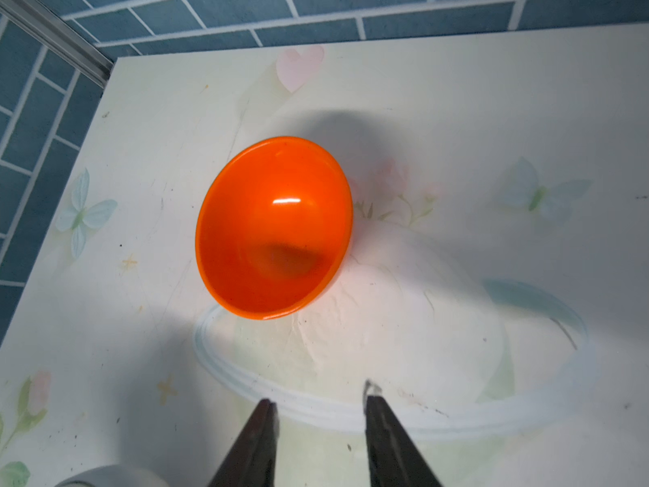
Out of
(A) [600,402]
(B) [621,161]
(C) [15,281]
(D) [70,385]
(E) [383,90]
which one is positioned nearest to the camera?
(A) [600,402]

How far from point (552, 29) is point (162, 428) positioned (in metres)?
0.43

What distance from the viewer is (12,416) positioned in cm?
29.7

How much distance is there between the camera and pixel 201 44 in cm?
33.6

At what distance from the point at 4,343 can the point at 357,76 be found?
523mm

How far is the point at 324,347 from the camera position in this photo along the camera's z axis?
19.9cm

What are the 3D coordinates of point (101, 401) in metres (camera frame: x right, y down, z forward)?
(-0.222, 0.146, 0.258)

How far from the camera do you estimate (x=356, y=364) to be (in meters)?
0.19

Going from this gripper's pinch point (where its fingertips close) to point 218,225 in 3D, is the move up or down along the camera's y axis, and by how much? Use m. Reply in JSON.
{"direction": "up", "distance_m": 0.065}

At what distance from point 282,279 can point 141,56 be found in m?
0.39

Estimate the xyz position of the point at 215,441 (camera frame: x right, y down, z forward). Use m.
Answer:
(-0.086, 0.146, 0.209)

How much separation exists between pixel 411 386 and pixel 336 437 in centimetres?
6.0

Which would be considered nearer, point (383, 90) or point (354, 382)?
point (354, 382)

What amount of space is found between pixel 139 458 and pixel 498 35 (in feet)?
1.43

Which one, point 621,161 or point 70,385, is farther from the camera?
point 70,385

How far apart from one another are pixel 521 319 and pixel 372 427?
13.5 cm

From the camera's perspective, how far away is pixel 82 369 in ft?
0.91

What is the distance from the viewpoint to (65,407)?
0.27 meters

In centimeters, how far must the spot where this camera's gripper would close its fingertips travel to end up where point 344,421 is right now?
10.9

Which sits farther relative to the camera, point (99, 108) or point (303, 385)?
point (99, 108)

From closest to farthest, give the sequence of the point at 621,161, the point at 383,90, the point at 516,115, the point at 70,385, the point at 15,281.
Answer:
the point at 621,161 → the point at 516,115 → the point at 383,90 → the point at 70,385 → the point at 15,281

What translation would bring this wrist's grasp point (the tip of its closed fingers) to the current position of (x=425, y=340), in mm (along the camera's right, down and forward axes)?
(69, 6, 86)

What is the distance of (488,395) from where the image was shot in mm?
163

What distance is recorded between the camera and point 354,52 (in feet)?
0.84

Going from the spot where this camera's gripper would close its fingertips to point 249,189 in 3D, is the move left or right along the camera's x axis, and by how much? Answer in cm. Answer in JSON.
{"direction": "left", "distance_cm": 5.4}

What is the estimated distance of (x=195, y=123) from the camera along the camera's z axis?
30.6 centimetres

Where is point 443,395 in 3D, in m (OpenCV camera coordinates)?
(0.073, 0.087, 0.170)
